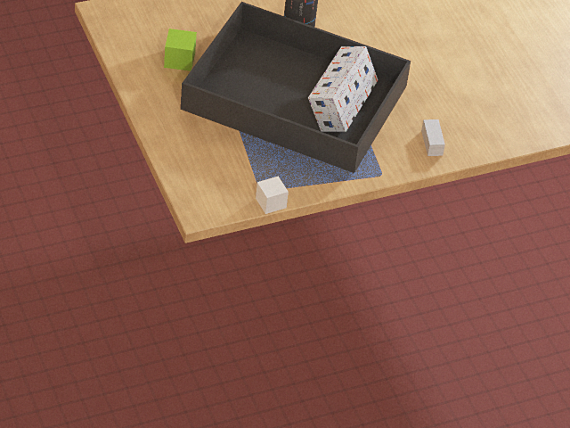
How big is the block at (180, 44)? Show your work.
Actual size ≈ 8.4 cm
Edge pixels: (177, 69), (182, 30)
Apparent size = √((182 − 177)² + (69 − 30)²) = 39 px
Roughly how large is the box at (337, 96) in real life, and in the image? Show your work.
Actual size ≈ 20.3 cm
Edge pixels: (319, 127), (367, 50)
Apparent size = √((367 − 319)² + (127 − 50)²) = 91 px
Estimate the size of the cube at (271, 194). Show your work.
Actual size ≈ 6.5 cm
Edge pixels: (267, 179), (276, 210)
Apparent size = √((276 − 267)² + (210 − 179)²) = 32 px
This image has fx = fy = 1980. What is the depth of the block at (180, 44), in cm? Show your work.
Depth = focal length × actual size ÷ apparent size = 1980 × 8.4 ÷ 39 = 426.5 cm
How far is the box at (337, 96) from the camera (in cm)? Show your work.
Depth = focal length × actual size ÷ apparent size = 1980 × 20.3 ÷ 91 = 441.7 cm
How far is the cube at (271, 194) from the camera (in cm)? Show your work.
Depth = focal length × actual size ÷ apparent size = 1980 × 6.5 ÷ 32 = 402.2 cm
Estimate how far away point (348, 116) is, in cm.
415.1
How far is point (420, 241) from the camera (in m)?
5.180
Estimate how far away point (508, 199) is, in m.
5.313
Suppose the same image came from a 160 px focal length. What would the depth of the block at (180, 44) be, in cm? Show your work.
Depth = focal length × actual size ÷ apparent size = 160 × 8.4 ÷ 39 = 34.5 cm
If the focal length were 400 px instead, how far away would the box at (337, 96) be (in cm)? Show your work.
Depth = focal length × actual size ÷ apparent size = 400 × 20.3 ÷ 91 = 89.2 cm
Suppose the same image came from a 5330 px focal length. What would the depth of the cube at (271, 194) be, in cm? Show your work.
Depth = focal length × actual size ÷ apparent size = 5330 × 6.5 ÷ 32 = 1082.7 cm
